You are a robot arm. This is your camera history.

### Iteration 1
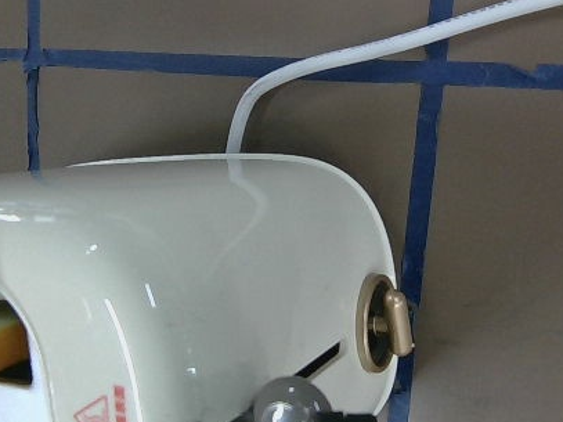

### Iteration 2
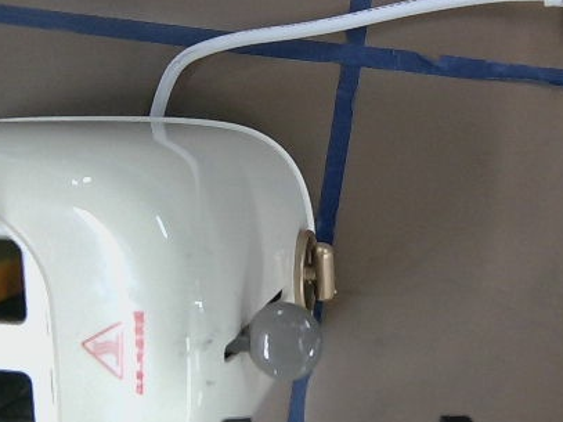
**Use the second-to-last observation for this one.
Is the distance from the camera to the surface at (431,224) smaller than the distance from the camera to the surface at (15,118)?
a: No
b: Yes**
b

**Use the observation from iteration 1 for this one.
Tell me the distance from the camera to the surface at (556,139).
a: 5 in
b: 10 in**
b

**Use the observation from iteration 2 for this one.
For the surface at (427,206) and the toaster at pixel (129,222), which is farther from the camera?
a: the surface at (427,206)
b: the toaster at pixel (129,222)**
a

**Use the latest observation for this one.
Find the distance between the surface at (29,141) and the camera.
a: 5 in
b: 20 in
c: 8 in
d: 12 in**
c

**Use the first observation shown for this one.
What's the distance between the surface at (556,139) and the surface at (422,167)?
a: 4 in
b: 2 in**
b

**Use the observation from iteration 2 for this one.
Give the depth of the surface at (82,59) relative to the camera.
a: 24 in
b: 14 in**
b

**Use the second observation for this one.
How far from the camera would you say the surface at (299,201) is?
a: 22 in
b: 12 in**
b

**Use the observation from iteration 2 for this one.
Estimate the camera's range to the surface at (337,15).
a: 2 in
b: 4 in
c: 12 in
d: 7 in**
c

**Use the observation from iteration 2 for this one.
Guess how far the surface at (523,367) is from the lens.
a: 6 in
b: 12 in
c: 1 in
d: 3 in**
b

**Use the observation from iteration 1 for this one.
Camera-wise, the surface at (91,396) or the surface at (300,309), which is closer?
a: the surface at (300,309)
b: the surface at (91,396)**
b

